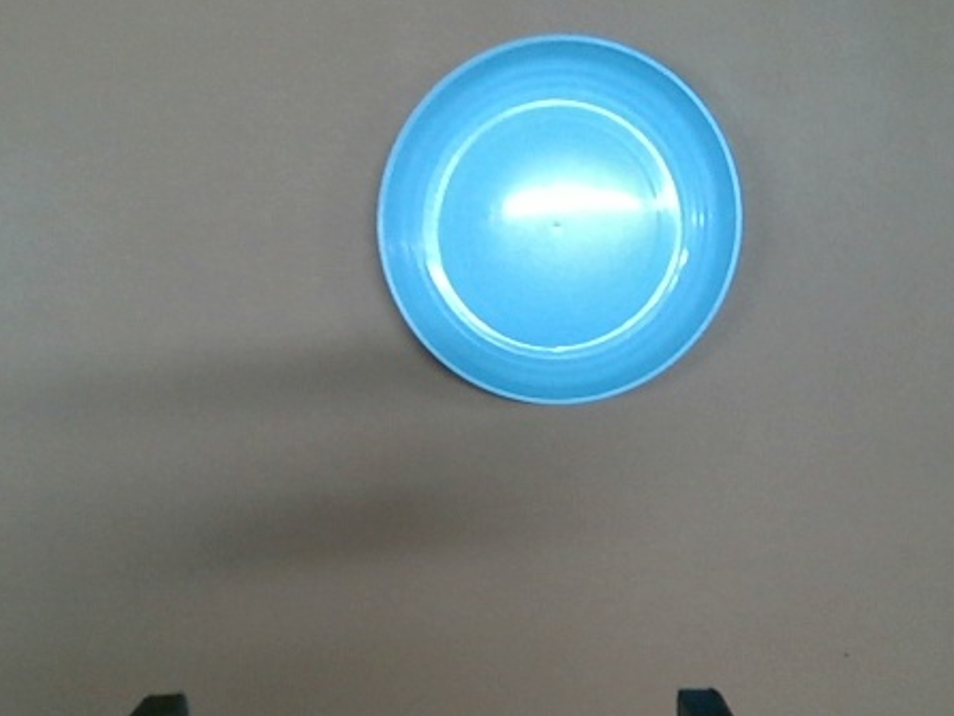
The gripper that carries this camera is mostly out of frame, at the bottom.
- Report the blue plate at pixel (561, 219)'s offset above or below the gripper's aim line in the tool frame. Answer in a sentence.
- The gripper's vertical error to the blue plate at pixel (561, 219), expressed in its own frame, is 0.126 metres up.
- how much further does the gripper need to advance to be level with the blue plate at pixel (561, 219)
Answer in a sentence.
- Along where the gripper points, the separation between its tips and the blue plate at pixel (561, 219) is 0.318 metres.
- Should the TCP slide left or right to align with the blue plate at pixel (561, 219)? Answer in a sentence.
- Relative to the gripper, the blue plate at pixel (561, 219) is on the right.
